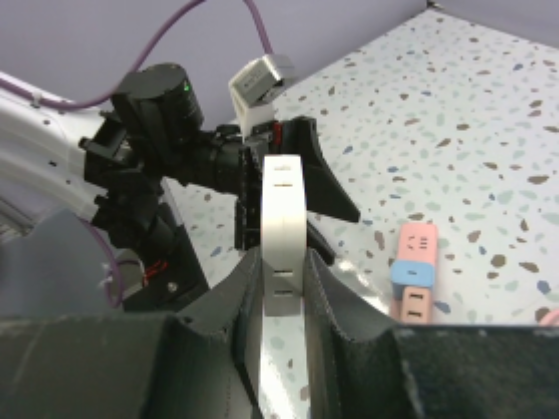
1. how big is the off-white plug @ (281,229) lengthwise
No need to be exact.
about 7 centimeters
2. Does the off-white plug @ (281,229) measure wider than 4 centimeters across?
no
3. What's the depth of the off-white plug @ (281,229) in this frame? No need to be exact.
about 12 centimeters
